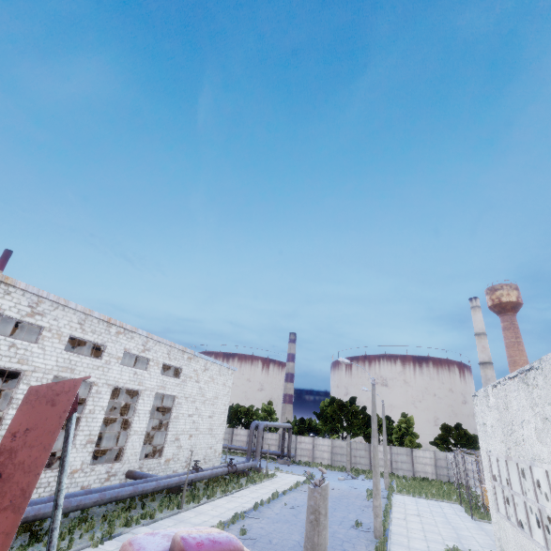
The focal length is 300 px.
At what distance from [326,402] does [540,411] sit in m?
51.0

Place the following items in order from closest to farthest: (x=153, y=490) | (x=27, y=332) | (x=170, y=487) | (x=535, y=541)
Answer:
(x=535, y=541) → (x=153, y=490) → (x=170, y=487) → (x=27, y=332)

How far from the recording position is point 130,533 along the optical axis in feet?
47.5

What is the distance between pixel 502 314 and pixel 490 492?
76.9 meters

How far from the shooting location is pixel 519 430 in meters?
10.2

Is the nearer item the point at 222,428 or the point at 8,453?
the point at 8,453

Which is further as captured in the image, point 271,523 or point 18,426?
point 271,523

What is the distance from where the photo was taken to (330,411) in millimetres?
47781

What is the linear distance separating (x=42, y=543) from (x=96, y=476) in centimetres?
847

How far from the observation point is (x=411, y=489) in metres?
30.9

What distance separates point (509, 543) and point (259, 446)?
26.4m

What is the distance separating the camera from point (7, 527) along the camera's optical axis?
89.7 inches

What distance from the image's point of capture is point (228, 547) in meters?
4.13

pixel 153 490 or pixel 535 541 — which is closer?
pixel 535 541

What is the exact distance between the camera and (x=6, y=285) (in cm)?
1651

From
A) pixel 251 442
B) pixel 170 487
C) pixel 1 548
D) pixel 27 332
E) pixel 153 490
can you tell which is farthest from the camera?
pixel 251 442

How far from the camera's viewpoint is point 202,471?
2538 centimetres

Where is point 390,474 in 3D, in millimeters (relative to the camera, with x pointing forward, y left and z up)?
(41052, -16189, -28236)

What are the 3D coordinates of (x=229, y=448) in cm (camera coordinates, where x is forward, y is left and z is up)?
(4820, 745, -2834)

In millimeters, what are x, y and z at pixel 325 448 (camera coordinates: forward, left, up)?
(46044, -7847, -27285)

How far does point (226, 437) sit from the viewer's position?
52.0m

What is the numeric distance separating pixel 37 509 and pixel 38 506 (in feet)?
0.59

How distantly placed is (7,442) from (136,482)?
71.4 ft
